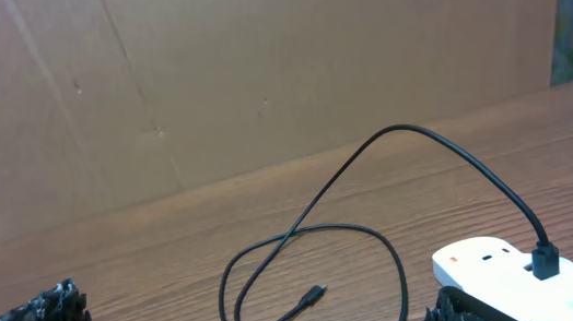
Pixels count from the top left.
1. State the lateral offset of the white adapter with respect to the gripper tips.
174 mm right
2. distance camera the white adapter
Approx. 286 mm
